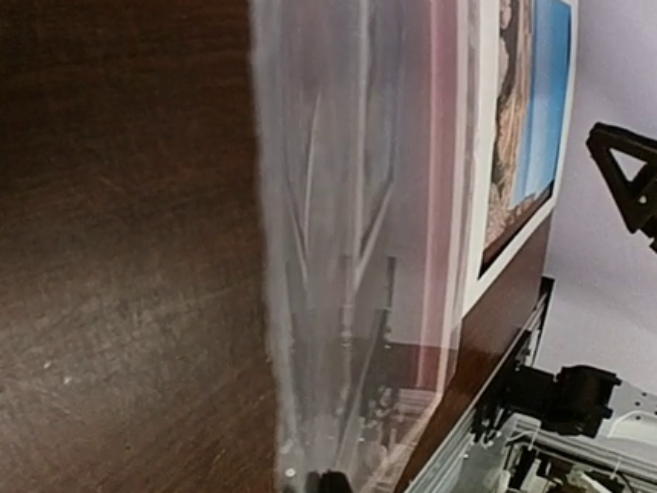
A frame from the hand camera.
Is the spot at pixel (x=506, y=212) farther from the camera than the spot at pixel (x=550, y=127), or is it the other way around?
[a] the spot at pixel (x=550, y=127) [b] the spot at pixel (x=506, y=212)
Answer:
[a] the spot at pixel (x=550, y=127)
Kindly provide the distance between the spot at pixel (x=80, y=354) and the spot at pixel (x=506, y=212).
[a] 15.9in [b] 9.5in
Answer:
[a] 15.9in
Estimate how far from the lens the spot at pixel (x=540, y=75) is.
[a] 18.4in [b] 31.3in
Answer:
[a] 18.4in
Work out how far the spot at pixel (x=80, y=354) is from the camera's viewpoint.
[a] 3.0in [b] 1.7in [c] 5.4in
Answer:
[c] 5.4in
